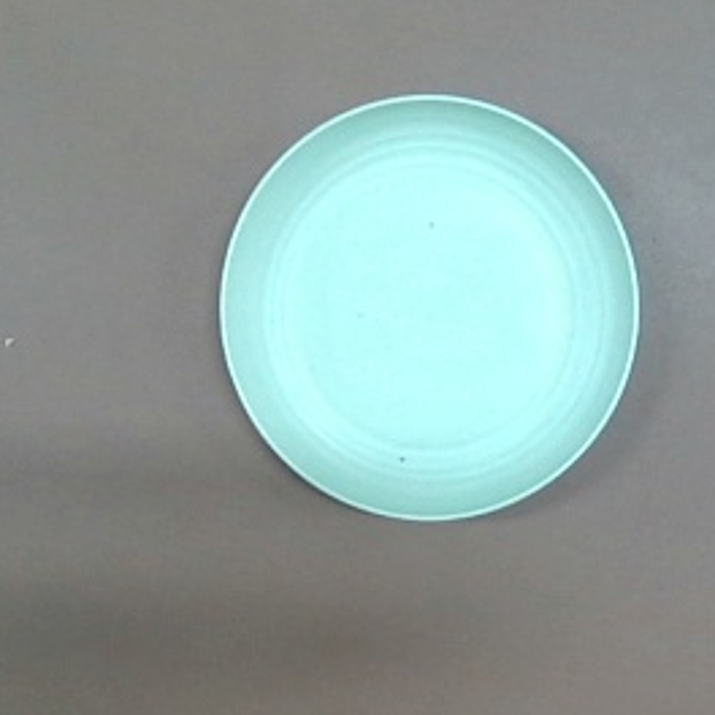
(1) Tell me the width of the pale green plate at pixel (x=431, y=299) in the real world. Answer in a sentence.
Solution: To fit around the pale green plate at pixel (x=431, y=299), the fingers should spread 8.8 in.
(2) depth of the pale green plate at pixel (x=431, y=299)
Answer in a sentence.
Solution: From where the picture was taken, the pale green plate at pixel (x=431, y=299) is about 22.6 in away.
